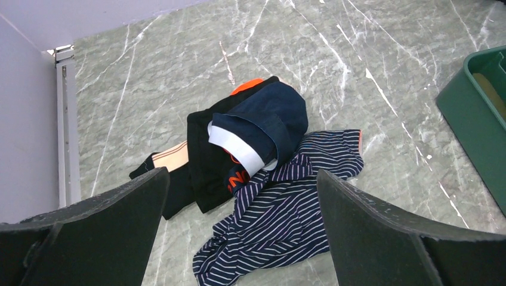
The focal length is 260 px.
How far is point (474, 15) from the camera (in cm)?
47.3
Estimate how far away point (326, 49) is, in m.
0.465
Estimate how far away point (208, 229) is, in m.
0.357
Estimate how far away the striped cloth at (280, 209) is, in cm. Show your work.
Physical size ≈ 13.1 cm
Edges: (254, 175), (316, 254)
Apparent size = √((316 − 254)² + (254 − 175)²) = 100 px
Depth = focal length × physical size ÷ apparent size = 260 × 13.1 ÷ 100 = 34.1 cm
